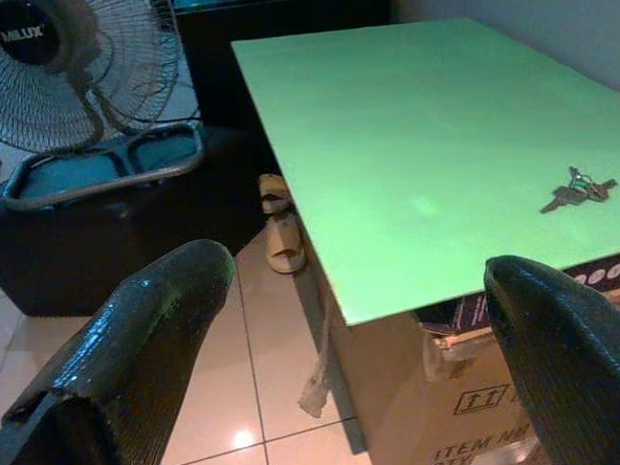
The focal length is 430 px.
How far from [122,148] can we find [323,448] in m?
0.735

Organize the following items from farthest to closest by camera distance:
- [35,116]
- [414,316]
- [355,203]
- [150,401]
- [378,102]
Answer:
[35,116] → [378,102] → [355,203] → [414,316] → [150,401]

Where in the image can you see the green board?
(427, 135)

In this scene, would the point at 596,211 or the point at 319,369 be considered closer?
the point at 596,211

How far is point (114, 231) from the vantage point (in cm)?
81.4

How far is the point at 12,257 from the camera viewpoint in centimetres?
86.0

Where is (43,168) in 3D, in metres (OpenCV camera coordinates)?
(-0.555, -0.134, 0.892)

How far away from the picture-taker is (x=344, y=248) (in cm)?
33.7

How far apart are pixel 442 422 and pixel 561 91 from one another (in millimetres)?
433

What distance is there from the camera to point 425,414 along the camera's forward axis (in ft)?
1.320

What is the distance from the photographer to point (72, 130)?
0.838 metres

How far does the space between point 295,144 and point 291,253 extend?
0.611 meters

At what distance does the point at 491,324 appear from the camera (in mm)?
98

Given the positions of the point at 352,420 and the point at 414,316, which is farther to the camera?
the point at 352,420

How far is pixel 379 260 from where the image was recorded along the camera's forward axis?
0.326 meters

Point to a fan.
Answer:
(65, 56)

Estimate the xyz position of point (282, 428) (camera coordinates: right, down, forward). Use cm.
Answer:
(-5.0, 35.7, 77.9)

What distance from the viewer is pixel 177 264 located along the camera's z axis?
8.4 cm

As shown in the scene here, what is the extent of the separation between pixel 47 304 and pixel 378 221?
0.889m
